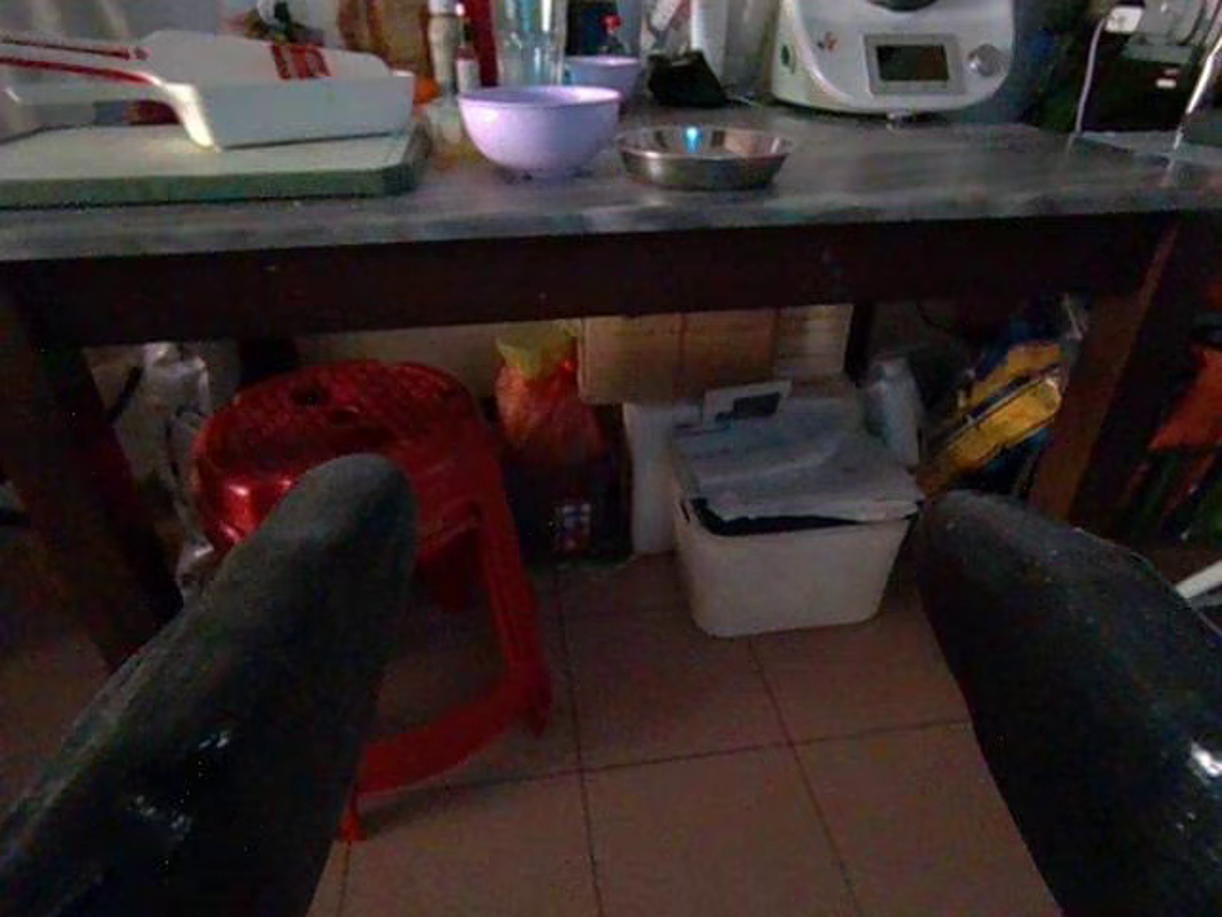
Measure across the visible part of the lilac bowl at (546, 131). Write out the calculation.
Real size ~ 12.2 cm
Edges: (466, 131), (613, 131)
Apparent size = 613 - 466 = 147 px
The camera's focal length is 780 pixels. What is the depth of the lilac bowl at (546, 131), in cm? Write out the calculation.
Depth = focal length * real size / apparent size = 780 * 12.2 / 147 = 64.7 cm
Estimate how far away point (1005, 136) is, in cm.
86.3
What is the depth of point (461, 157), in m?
0.746
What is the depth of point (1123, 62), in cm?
103.2
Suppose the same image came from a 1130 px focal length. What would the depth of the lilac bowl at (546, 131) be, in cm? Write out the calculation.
Depth = focal length * real size / apparent size = 1130 * 12.2 / 147 = 93.8 cm
